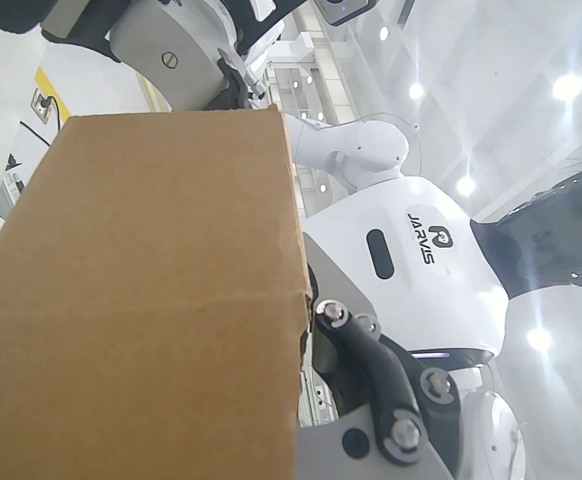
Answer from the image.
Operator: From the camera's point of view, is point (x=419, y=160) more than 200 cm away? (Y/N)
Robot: Y
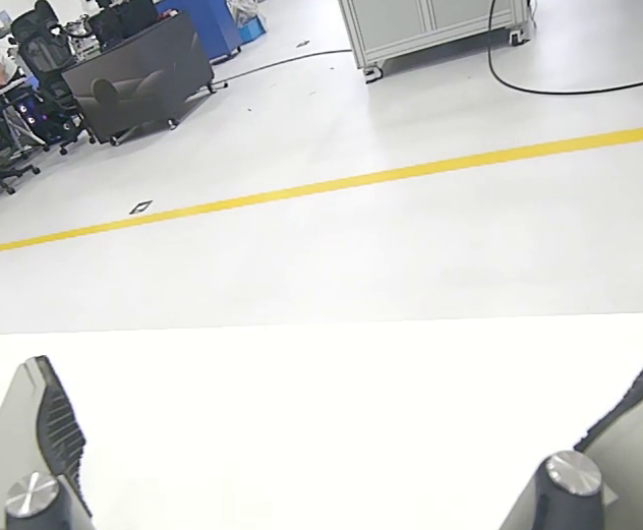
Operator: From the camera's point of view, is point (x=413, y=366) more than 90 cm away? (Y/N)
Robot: N
